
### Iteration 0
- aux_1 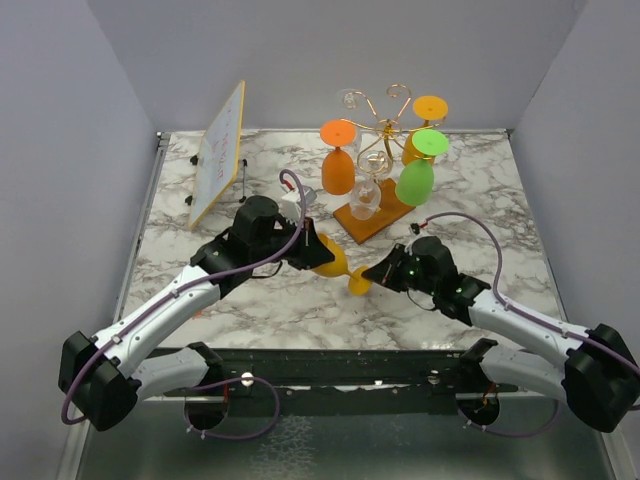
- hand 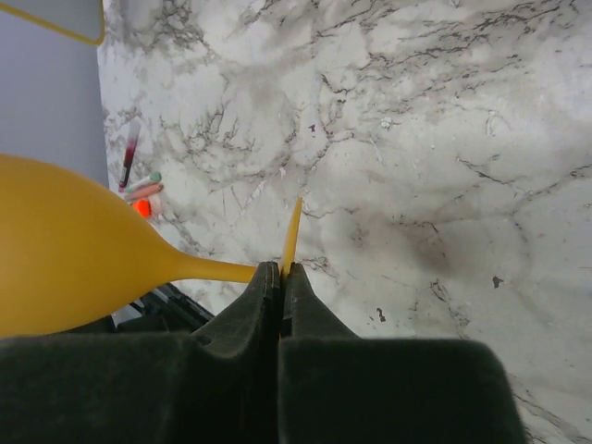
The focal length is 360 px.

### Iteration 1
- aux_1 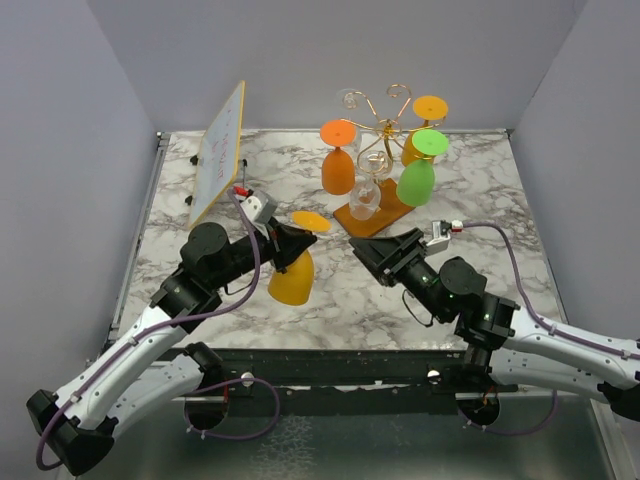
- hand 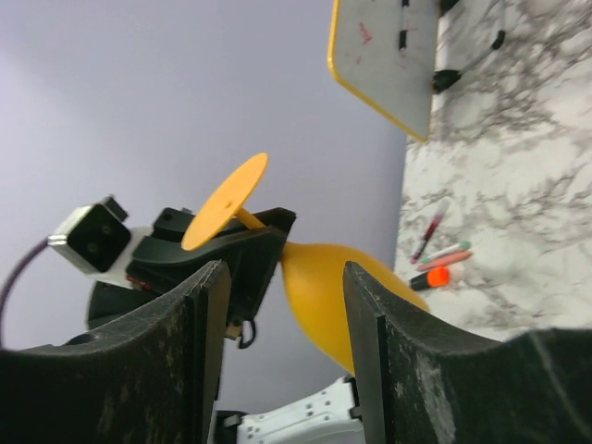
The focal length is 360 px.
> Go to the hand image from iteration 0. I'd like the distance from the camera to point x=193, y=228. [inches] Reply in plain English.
The estimated depth of point x=193, y=228 from the camera is 16.6 inches.
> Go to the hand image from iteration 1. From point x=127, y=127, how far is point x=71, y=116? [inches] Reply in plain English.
The estimated distance from point x=71, y=116 to point x=127, y=127 is 4.1 inches.
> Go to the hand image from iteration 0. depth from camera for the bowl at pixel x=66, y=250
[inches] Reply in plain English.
From where the picture was taken, the bowl at pixel x=66, y=250 is about 5.5 inches away.
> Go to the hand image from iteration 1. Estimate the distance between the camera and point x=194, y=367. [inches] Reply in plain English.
The z-distance from the camera to point x=194, y=367 is 3.9 inches.
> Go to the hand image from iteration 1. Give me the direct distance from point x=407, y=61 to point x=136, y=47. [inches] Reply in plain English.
The 3D distance between point x=407, y=61 and point x=136, y=47 comes to 21.0 inches.
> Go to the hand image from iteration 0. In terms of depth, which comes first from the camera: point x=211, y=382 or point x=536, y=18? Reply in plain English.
Looking at point x=211, y=382 and point x=536, y=18, the camera sits closer to point x=211, y=382.
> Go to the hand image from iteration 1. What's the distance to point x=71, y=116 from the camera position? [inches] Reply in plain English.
The camera depth at point x=71, y=116 is 27.4 inches.
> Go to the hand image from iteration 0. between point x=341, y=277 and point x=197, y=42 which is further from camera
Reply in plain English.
Of point x=341, y=277 and point x=197, y=42, the camera is farther from point x=197, y=42.
